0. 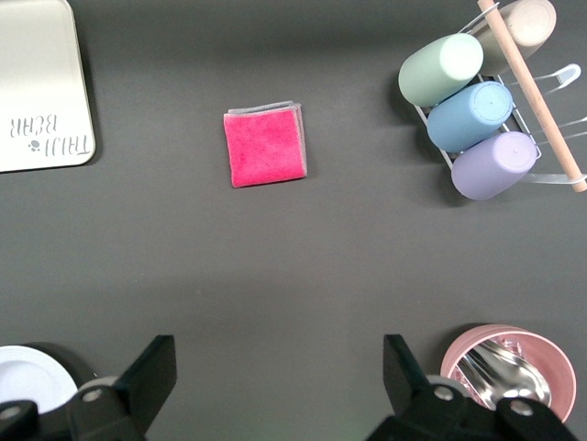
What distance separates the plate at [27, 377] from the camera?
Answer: 64.4 cm.
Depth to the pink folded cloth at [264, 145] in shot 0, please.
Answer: 56.4 cm.
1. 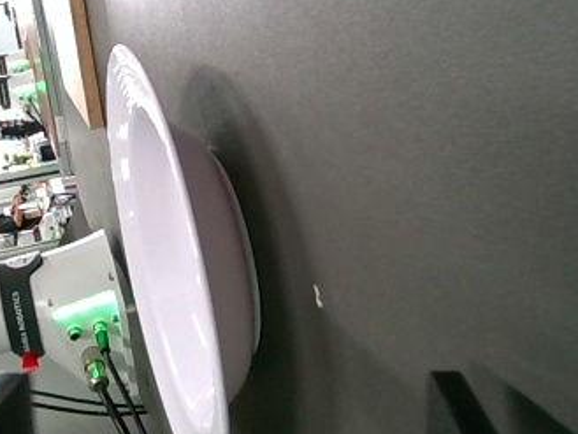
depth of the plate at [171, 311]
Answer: 39.5 cm.
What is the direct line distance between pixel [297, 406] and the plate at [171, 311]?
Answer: 13.5 cm.
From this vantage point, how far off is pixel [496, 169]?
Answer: 13.4 cm.
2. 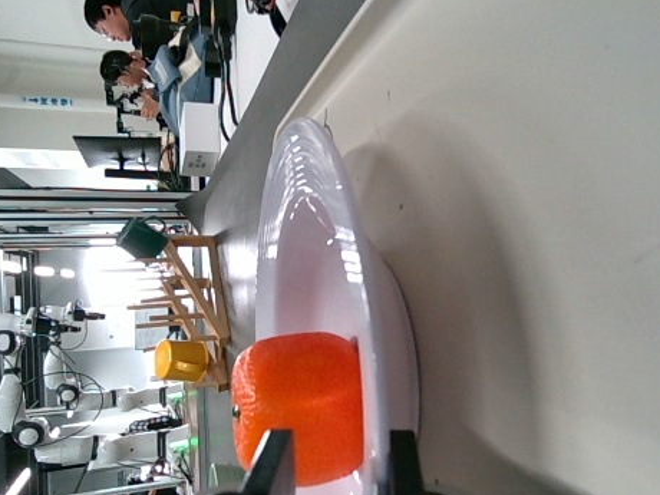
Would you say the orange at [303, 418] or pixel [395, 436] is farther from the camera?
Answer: The orange at [303, 418].
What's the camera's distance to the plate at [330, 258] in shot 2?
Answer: 27.6 cm.
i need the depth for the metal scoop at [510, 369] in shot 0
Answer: 57.6 cm.
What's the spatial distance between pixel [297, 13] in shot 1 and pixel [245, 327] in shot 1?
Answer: 13.2 cm.
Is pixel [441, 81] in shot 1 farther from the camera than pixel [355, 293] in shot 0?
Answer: No.
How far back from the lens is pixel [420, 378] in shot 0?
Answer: 11.4 cm.
